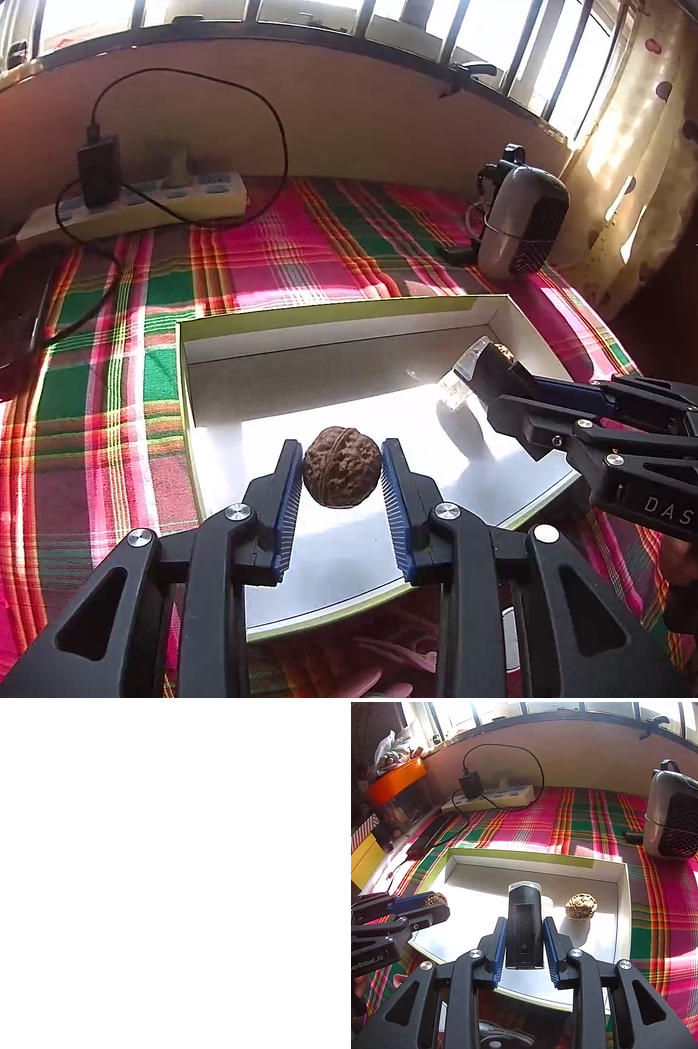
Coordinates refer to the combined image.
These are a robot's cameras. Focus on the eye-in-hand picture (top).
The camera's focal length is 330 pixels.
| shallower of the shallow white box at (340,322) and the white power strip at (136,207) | The shallow white box. |
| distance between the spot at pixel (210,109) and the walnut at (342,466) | 41.4 cm. |
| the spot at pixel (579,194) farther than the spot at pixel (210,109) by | 26.4 cm. |
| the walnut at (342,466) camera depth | 10.5 cm. |
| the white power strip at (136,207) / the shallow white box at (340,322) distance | 23.4 cm. |
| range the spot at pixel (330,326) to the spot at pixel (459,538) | 15.1 cm. |
